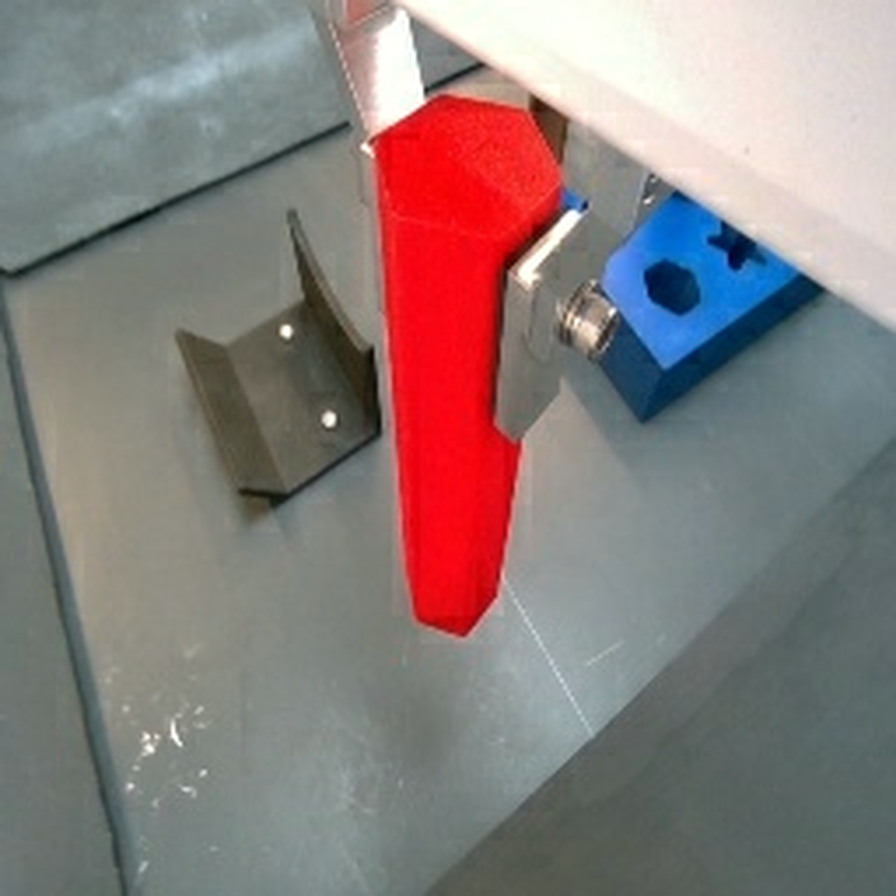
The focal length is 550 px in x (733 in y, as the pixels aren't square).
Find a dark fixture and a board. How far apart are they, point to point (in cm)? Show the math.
Dark fixture: at (281, 404), depth: about 40.9 cm
Board: at (673, 348), depth: about 37.7 cm
Difference in the image plane: about 28.2 cm
Depth difference = 40.9 - 37.7 = 3.2 cm
Distance = sqrt(difference in the image plane^2 + depth difference^2) = sqrt(28.2^2 + 3.2^2) = 28.4 cm
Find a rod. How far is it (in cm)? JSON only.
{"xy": [449, 425], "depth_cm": 14.1}
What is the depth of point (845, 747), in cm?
24.3
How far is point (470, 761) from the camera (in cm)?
31.6
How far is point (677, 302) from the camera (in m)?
0.431
